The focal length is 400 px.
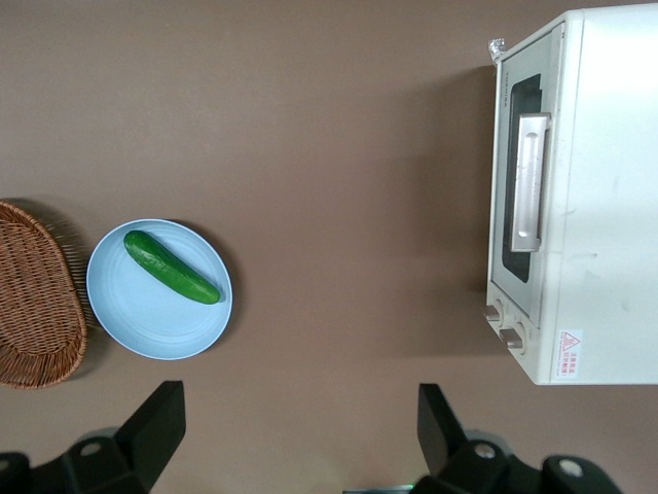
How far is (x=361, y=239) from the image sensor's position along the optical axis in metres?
0.592

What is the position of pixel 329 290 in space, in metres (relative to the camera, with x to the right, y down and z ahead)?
(-0.006, 0.066, 0.613)

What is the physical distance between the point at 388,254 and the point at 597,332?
0.930ft

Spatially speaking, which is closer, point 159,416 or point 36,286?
point 159,416

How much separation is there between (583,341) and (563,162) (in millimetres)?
181

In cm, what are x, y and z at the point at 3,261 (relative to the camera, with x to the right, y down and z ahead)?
(-50.9, 2.2, 60.6)

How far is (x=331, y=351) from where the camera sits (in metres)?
0.637

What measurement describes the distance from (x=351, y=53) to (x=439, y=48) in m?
0.118

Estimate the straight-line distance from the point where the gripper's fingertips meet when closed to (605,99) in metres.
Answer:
0.358

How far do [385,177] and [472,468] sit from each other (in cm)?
50.7

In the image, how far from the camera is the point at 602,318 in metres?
0.388

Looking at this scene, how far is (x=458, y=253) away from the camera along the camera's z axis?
590 mm

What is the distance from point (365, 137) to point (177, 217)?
303 millimetres

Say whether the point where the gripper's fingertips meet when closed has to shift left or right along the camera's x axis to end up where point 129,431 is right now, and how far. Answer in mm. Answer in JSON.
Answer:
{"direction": "left", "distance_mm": 45}

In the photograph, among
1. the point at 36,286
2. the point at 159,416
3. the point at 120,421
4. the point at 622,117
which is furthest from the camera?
the point at 120,421

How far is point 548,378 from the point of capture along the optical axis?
407 millimetres

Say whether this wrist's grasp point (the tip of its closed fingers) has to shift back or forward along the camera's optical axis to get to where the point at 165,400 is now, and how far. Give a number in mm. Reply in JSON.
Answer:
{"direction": "back", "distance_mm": 34}

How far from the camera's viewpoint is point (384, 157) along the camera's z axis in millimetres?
564

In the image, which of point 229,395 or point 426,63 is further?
point 229,395

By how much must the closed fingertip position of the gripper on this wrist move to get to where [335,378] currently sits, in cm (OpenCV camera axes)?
(1.3, 16.0, 49.3)

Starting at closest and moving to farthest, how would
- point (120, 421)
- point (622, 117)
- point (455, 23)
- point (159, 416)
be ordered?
point (159, 416), point (622, 117), point (455, 23), point (120, 421)

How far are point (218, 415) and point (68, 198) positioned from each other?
16.67 inches

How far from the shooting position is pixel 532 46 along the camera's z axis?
407 millimetres

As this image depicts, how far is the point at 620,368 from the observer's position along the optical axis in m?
0.400

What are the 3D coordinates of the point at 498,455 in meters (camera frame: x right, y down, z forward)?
(0.039, 0.049, 0.092)

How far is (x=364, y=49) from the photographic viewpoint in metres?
0.531

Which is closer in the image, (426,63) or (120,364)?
(426,63)
